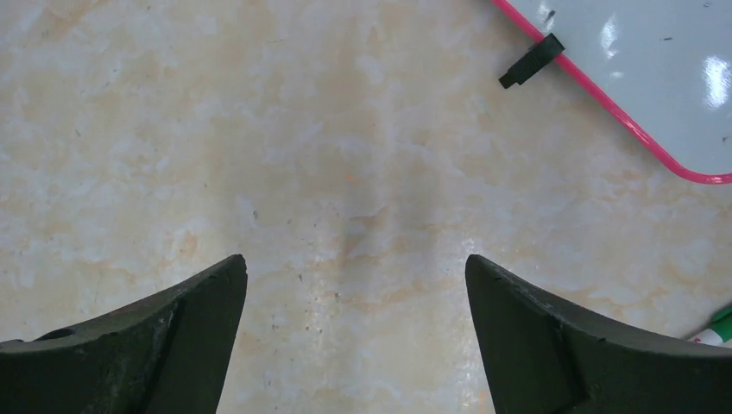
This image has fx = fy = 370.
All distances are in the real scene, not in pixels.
### Give me the direct distance from the spot at (368, 239) to the spot at (423, 159). Use a full sentence.
The distance from the spot at (368, 239) to the spot at (423, 159) is 0.069 m.

### Camera distance of the spot at (368, 239)? Use a full sentence.
The camera is separated from the spot at (368, 239) by 0.266 m.

### Distance from the spot at (258, 146) to the spot at (620, 66)? Use a full sentence.
distance from the spot at (620, 66) to the spot at (258, 146) is roughly 0.237 m

### How far away does the spot at (538, 216) sit from the point where this was shot? Use a full sentence.
The distance between the lens and the spot at (538, 216) is 0.256 m.

